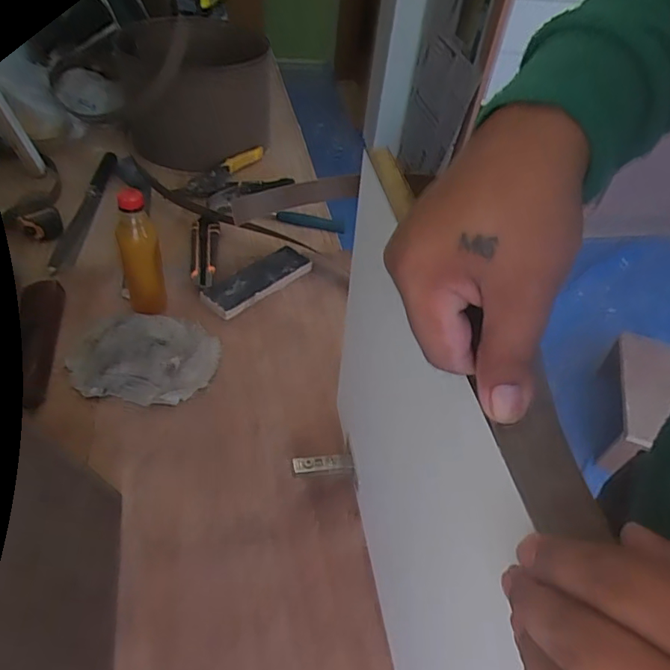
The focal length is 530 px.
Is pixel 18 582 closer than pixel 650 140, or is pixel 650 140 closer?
pixel 650 140

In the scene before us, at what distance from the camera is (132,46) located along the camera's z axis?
95.7 centimetres

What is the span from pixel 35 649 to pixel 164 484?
0.738ft

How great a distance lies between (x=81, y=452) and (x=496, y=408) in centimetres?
50.0

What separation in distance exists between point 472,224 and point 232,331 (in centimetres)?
55.4

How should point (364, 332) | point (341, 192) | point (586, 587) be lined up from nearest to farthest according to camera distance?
point (586, 587) → point (364, 332) → point (341, 192)

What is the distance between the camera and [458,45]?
1714 mm

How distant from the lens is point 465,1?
153.8cm

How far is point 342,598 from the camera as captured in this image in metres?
0.510

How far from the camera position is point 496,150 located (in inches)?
8.31

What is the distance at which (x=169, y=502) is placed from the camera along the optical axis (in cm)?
56.3

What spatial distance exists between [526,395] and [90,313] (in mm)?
679

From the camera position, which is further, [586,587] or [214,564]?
[214,564]

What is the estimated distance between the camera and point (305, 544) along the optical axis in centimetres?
54.4

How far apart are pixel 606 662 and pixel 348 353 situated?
0.415 meters

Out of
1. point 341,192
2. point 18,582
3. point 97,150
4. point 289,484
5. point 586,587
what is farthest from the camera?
point 97,150

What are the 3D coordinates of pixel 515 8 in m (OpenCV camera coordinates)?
(0.489, -0.884, 1.425)

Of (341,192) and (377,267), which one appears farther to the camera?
(341,192)

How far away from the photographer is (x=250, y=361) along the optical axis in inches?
27.49

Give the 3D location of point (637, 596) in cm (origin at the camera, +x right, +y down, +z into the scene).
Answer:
(8.4, 7.3, 14.6)

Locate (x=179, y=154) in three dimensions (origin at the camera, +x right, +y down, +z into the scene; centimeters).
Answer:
(-36.9, -43.0, 125.3)

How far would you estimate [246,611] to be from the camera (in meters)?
0.493

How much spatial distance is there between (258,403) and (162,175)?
1.912 feet
